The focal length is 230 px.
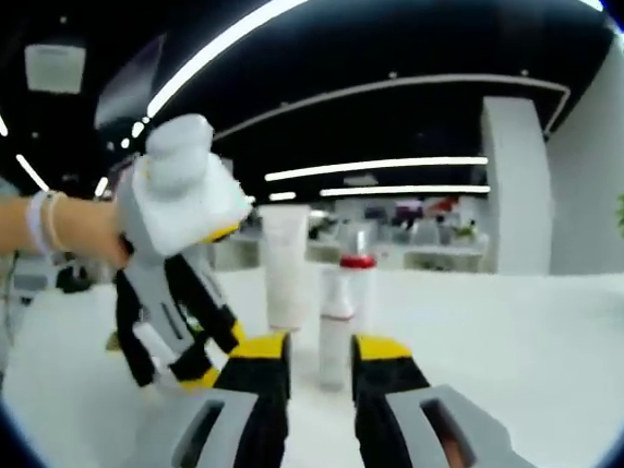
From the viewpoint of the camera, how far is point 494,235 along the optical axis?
1981mm

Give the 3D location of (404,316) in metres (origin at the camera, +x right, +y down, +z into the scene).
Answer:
(0.177, 0.161, 0.404)

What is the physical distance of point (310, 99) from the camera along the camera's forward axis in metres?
2.755

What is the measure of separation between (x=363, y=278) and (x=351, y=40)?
259.0 centimetres

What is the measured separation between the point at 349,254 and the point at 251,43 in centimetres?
282.2

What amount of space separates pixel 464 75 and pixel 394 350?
2848 millimetres

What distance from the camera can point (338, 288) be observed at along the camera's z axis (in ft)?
0.636

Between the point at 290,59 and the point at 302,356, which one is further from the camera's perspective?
the point at 290,59

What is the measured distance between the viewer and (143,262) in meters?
0.107

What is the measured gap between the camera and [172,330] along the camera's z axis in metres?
0.118

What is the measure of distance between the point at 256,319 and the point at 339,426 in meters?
0.279

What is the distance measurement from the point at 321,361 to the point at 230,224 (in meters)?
0.148

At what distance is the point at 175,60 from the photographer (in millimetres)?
1803

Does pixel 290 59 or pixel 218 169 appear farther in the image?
pixel 290 59

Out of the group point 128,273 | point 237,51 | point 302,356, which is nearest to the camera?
point 128,273

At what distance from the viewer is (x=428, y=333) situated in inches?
12.47

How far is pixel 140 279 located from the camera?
108 millimetres

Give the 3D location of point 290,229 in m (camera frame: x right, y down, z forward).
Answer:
(-0.025, -0.005, 0.276)

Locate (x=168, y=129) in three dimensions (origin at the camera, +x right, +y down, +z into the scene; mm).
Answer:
(-75, -54, 94)

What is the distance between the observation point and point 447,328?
0.323 metres

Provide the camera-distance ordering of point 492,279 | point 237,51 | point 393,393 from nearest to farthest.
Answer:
point 393,393 → point 492,279 → point 237,51

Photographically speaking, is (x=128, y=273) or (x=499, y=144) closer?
(x=128, y=273)

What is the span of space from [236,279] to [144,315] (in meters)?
0.625
